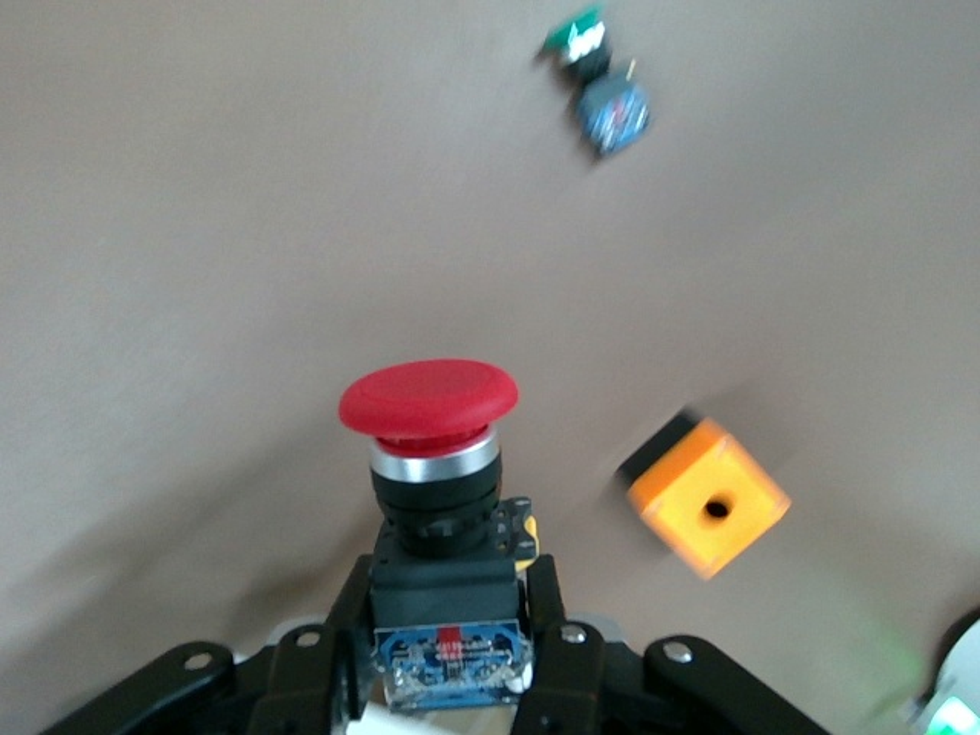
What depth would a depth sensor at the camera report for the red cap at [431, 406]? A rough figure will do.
13 centimeters.
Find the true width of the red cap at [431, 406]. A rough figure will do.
4 centimeters.
